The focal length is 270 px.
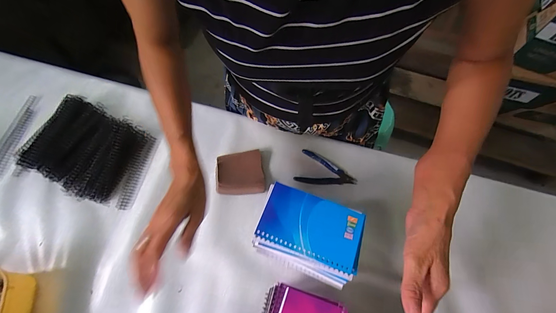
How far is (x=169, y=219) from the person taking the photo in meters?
0.312

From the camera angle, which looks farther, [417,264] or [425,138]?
[425,138]

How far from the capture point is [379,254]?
46.9 centimetres

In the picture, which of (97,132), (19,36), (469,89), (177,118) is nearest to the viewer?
(469,89)

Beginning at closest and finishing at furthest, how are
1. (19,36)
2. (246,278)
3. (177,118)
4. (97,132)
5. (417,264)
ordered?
(417,264), (177,118), (246,278), (97,132), (19,36)

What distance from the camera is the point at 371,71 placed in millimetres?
292

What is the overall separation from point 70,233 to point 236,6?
1.625 feet

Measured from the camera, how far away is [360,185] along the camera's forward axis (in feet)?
1.726

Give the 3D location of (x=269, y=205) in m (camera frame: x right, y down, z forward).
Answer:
(-0.011, 0.066, 0.365)

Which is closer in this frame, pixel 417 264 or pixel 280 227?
pixel 417 264

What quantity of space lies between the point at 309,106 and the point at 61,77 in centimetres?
60.4

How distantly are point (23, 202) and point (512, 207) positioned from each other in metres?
0.952

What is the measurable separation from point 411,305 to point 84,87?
73.8 centimetres

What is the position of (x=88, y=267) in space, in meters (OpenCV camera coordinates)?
(-0.322, 0.188, 0.455)

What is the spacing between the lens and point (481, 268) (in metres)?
0.498

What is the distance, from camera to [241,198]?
1.686 feet

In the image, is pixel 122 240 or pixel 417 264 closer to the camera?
pixel 417 264

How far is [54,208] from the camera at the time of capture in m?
0.498

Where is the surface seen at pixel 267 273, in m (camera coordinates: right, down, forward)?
(-0.019, 0.200, 0.456)

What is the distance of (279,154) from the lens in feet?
1.803

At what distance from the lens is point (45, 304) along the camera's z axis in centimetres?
43.8

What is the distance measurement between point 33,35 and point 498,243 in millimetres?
1788

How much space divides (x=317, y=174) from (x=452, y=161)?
0.256 metres
